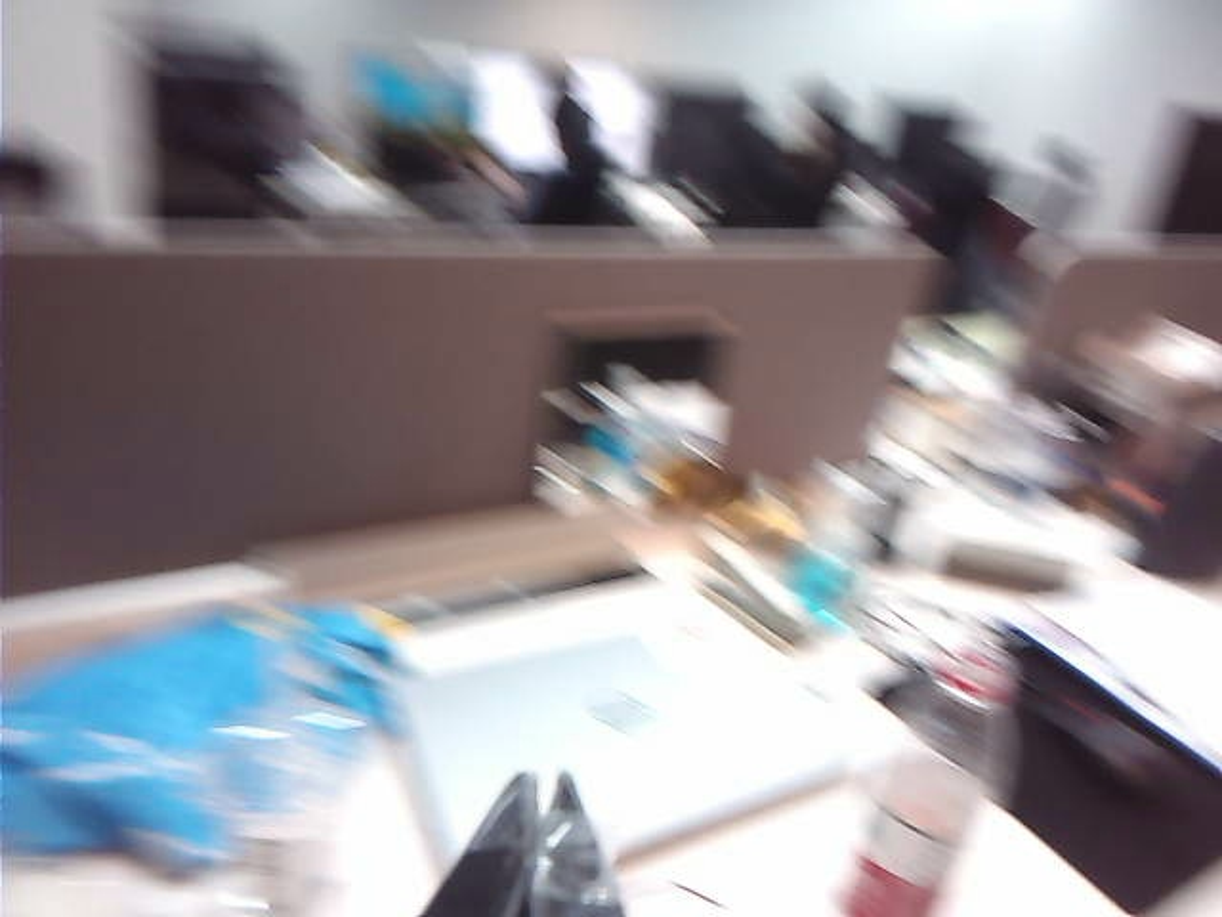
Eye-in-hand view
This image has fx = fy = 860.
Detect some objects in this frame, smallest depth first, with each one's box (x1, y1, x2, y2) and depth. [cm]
clear plastic bottle: [842, 642, 1016, 917]; 44.4 cm
clear plastic bottle: [210, 646, 365, 915]; 48.7 cm
blue cloth: [0, 606, 395, 871]; 57.7 cm
silver laptop: [405, 638, 848, 862]; 65.2 cm
computer monitor: [894, 109, 960, 181]; 365.0 cm
computer monitor: [653, 88, 747, 185]; 366.4 cm
computer monitor: [353, 52, 472, 132]; 377.4 cm

